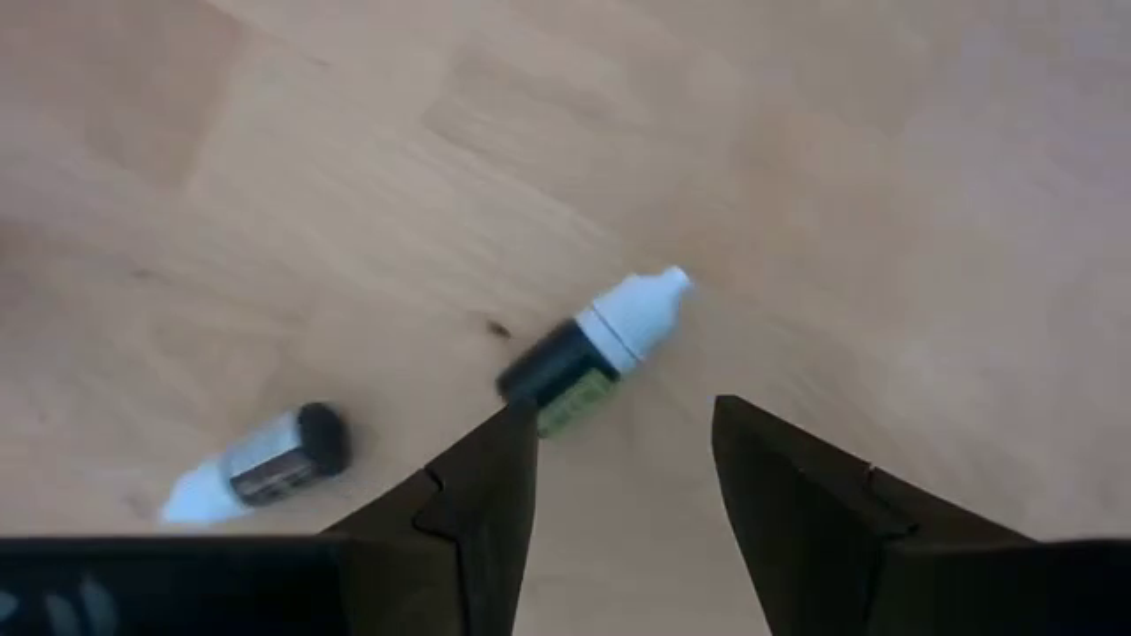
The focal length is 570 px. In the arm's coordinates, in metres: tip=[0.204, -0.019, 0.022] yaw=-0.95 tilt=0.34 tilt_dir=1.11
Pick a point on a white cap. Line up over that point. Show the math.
White cap: at (635, 315)
Where the gripper would land: (631, 390)
Offset right in the image ≈ 0.001 m
Offset up in the image ≈ 0.019 m
Image right, in the arm's axes = (cos(yaw), sin(yaw)) = (cos(-0.95), sin(-0.95)) = (0.582, -0.813)
Image up, in the arm's axes = (-sin(yaw), cos(yaw)) = (0.813, 0.582)
Move = offset right * image right + offset up * image up = 0.001 * (0.582, -0.813) + 0.019 * (0.813, 0.582) = (0.016, 0.010) m
Goal = tip + move = (0.204, -0.019) + (0.016, 0.010) = (0.220, -0.009) m
Length of the move = sqrt(0.016^2 + 0.010^2) = 0.019 m
Lined up before moving (within 0.02 m)? 0.019 < 0.02, so yes
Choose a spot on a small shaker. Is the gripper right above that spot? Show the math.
Small shaker: at (265, 465)
Where the gripper would land: (631, 390)
Offset right in the image ≈ -0.086 m
Offset up in the image ≈ -0.017 m
Image right, in the arm's axes = (cos(yaw), sin(yaw)) = (cos(-0.95), sin(-0.95)) = (0.582, -0.813)
Image up, in the arm's axes = (-sin(yaw), cos(yaw)) = (0.813, 0.582)
Move = offset right * image right + offset up * image up = -0.086 * (0.582, -0.813) + (-0.017) * (0.813, 0.582) = (-0.064, 0.060) m
Goal = tip + move = (0.204, -0.019) + (-0.064, 0.060) = (0.140, 0.041) m
Length of the move = sqrt((-0.064)^2 + 0.060^2) = 0.088 m
Lined up (within 0.02 m)? 0.088 >= 0.02, so no
